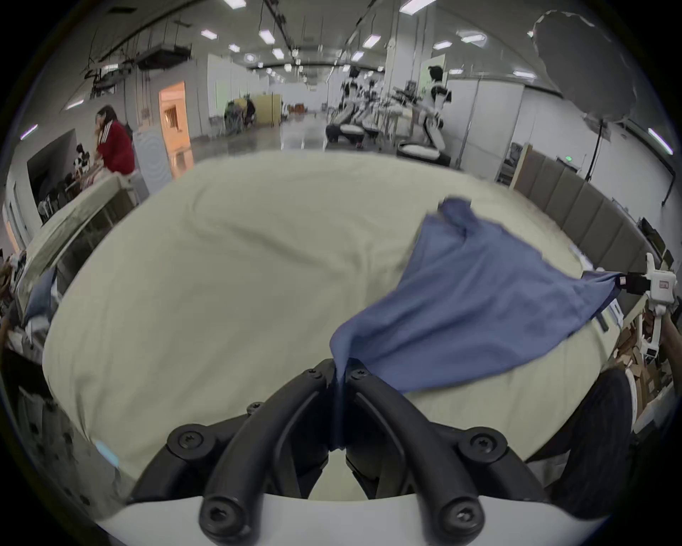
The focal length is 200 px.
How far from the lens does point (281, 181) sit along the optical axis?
20.35 inches

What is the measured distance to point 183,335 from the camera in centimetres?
18.5

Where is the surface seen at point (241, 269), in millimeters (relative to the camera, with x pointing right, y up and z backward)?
(-144, 6, -268)

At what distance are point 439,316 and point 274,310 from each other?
18.3 cm

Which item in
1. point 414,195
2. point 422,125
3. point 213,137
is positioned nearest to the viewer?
point 414,195

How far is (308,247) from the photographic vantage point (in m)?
0.313

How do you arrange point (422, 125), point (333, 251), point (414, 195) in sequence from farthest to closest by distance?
1. point (422, 125)
2. point (414, 195)
3. point (333, 251)

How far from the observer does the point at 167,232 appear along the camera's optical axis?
0.326 meters

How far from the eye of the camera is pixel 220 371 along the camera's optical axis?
0.166 m

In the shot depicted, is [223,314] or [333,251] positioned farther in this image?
[333,251]

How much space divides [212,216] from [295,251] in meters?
0.237

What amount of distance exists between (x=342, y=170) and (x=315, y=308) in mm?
551

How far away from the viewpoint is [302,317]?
8.76 inches

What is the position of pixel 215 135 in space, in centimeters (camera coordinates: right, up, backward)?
(-406.1, 446.9, -468.7)

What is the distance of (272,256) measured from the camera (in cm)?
29.3

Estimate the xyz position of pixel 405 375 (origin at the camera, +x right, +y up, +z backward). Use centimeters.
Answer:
(5.5, -8.7, -15.3)

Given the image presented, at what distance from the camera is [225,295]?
23.4cm

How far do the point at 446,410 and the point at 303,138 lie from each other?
4.967 meters

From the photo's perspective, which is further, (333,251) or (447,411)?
(333,251)

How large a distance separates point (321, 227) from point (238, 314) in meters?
0.211

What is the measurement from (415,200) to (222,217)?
47.1 centimetres

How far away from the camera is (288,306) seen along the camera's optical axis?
23.2 cm

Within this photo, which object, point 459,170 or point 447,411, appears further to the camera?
point 459,170
